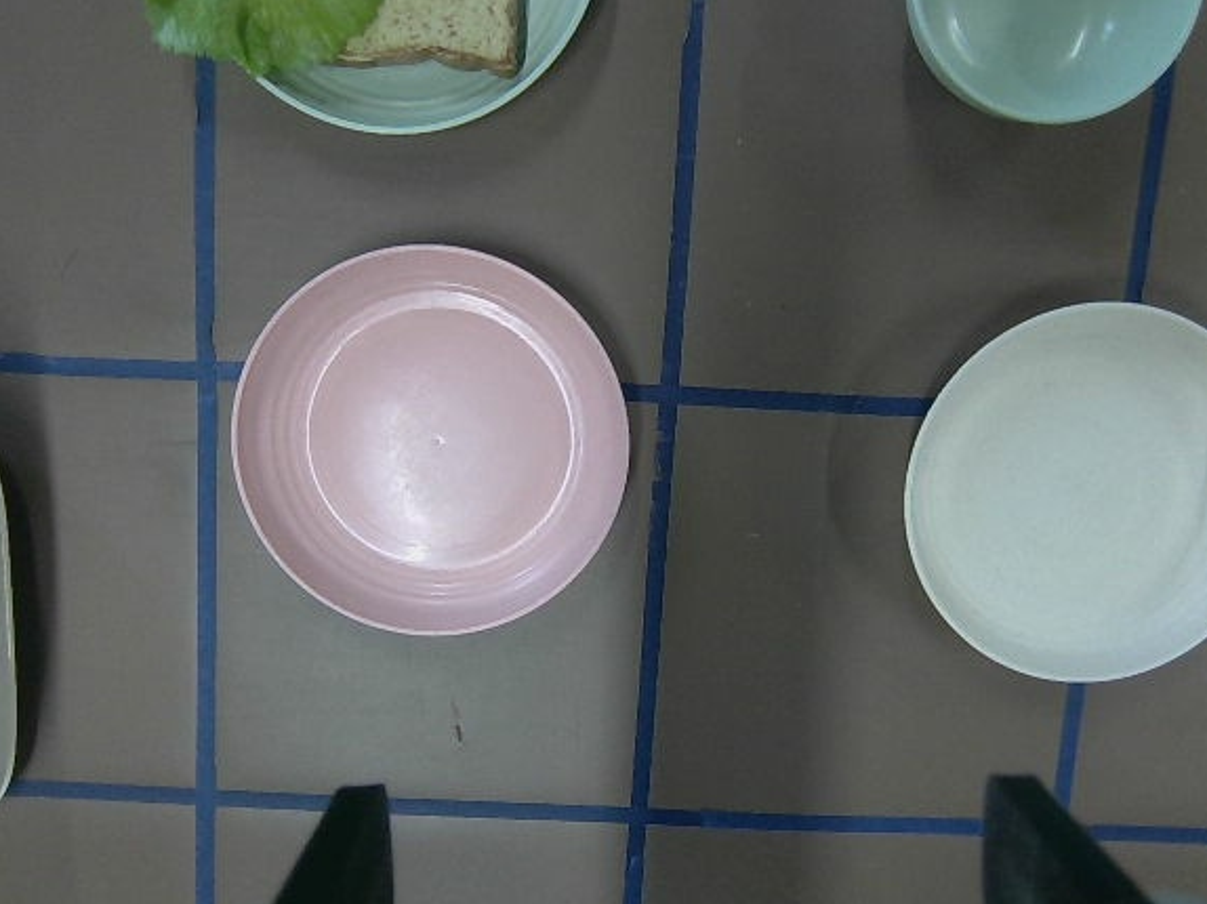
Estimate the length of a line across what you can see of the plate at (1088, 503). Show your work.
True span ≈ 20.1 cm
Edges: (1089, 305), (1089, 680)
Span in pixels = 680 - 305 = 375 px
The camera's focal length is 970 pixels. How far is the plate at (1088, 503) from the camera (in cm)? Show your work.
Depth = focal length × true span / span in pixels = 970 × 20.1 / 375 = 52.0 cm
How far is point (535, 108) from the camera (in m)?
0.497
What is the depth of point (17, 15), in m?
0.483
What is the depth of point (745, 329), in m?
0.516
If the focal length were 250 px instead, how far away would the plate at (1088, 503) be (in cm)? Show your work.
Depth = focal length × true span / span in pixels = 250 × 20.1 / 375 = 13.4 cm
